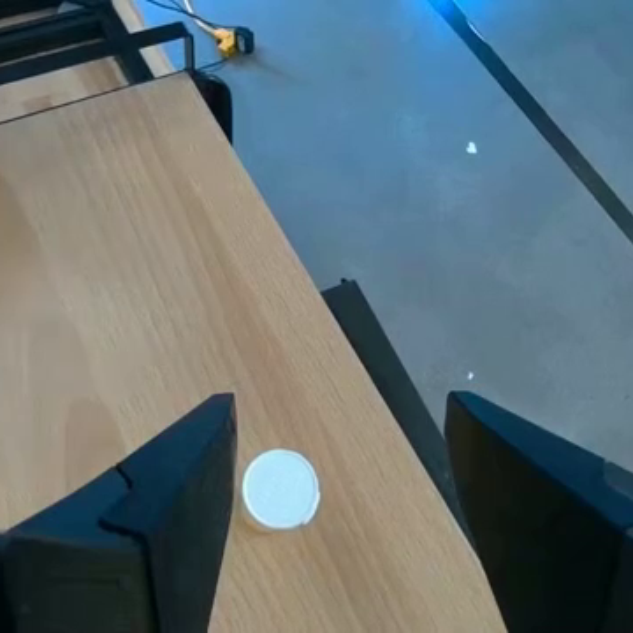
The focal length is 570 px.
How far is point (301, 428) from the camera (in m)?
0.267
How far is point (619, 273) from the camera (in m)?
1.579
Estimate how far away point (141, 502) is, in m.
0.065
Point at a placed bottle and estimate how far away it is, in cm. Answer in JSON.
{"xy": [283, 489], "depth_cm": 19.2}
